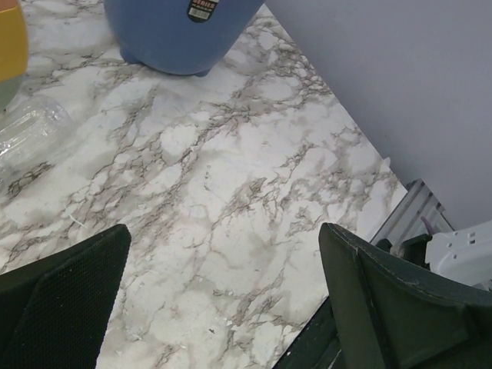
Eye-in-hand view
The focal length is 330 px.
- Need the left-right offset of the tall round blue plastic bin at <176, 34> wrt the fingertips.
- left 7 centimeters
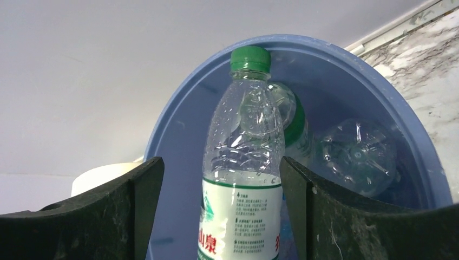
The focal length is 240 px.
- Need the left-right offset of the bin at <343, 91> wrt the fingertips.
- right 9 centimeters
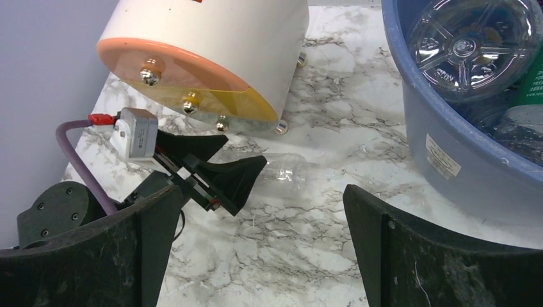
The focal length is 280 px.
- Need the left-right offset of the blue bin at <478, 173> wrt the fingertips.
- right 12 centimeters
